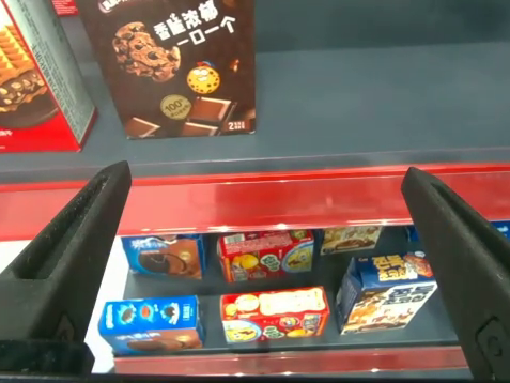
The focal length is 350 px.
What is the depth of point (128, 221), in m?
0.225
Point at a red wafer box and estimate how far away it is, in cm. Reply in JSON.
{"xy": [279, 315], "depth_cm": 45.0}
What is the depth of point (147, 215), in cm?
22.3
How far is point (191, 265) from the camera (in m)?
0.544
